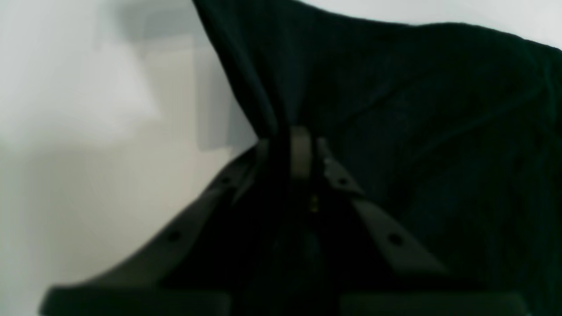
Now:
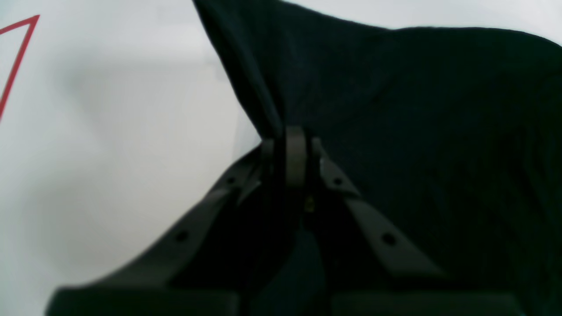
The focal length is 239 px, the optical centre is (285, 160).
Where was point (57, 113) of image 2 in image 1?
out of view
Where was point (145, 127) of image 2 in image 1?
[84, 87]
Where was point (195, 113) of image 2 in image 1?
[166, 75]
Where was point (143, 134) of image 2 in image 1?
[79, 100]
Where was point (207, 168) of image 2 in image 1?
[178, 166]
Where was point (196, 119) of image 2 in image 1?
[166, 86]
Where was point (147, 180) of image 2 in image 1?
[82, 176]
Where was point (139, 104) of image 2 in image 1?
[75, 47]
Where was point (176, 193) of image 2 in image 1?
[127, 201]
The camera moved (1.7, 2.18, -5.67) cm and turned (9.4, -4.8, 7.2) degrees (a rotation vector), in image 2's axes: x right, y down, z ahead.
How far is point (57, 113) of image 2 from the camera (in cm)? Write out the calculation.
Match in image 1: out of view, so can't triangulate
Depth ≈ 18.3 cm
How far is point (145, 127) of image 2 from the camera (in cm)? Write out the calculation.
Match in image 1: (84, 87)
Lens distortion: small
Corrected for the turn = (84, 87) rotated by (-9.4, 4.8, -7.2) degrees = (116, 153)
Parallax in x = 116 − 145 = -29 px
Pixels from centre = 116 − 285 = -169 px
Depth = (focal length × move right − pixels from centre × move ahead) / parallax = (239 × 1.7 − (-169) × (-5.67)) / (-29) = (406.3 − 958.23) / (-29) = -551.93 / (-29) = 19.0 cm
